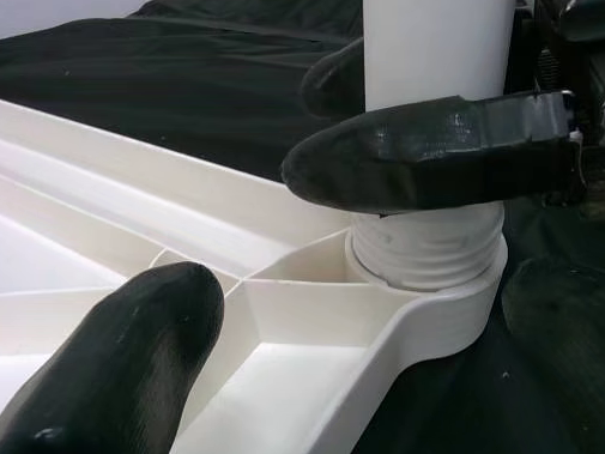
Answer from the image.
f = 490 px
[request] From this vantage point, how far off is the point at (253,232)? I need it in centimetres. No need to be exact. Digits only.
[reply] 22
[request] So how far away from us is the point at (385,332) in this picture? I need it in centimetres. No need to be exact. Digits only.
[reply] 14
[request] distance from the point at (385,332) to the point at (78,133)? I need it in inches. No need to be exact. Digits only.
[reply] 8
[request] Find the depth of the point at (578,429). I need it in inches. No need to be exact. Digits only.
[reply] 3
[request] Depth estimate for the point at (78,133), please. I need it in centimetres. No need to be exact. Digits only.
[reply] 26
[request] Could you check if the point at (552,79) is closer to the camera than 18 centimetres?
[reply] Yep
